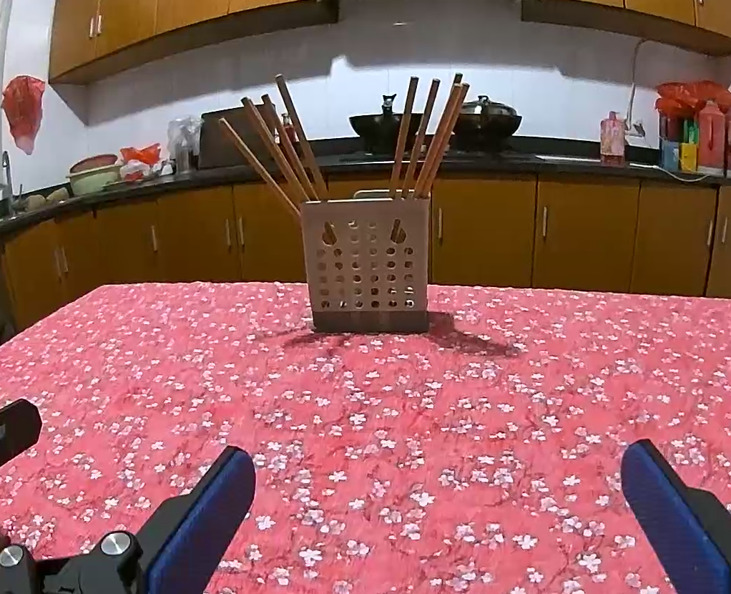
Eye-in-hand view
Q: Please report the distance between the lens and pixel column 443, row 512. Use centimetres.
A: About 22.8 centimetres
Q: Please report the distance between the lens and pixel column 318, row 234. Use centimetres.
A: About 44.3 centimetres
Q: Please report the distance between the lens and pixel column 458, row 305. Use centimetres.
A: About 53.0 centimetres
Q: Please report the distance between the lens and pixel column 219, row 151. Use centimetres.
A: About 207.4 centimetres
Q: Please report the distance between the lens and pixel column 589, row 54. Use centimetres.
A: About 170.5 centimetres
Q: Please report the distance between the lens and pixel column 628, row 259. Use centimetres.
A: About 147.4 centimetres
